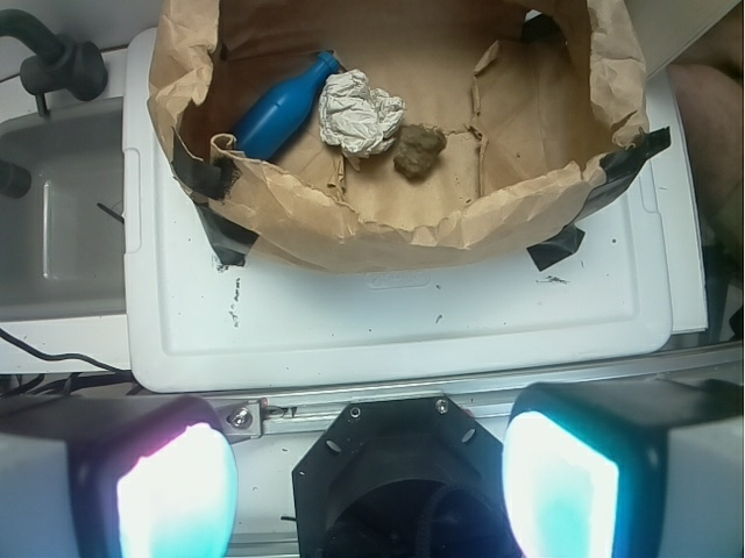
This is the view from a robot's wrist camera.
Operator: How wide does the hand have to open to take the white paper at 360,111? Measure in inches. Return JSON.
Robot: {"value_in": 2.4}
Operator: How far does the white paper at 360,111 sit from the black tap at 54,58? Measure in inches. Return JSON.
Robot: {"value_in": 9.8}
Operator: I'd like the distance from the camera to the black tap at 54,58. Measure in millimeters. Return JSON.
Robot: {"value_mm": 274}
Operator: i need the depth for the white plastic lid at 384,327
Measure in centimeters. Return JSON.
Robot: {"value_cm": 28.3}
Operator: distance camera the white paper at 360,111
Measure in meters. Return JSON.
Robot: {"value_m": 0.255}
